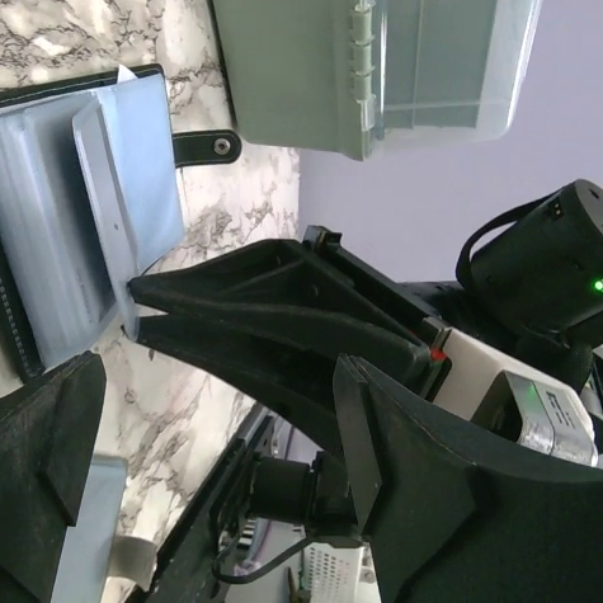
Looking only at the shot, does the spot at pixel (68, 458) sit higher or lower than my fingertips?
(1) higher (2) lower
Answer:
(2)
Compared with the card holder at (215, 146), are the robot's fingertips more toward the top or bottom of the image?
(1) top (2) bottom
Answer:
(2)
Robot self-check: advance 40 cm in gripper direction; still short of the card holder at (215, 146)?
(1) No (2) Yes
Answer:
(1)
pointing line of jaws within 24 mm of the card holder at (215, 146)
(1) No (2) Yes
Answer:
(1)
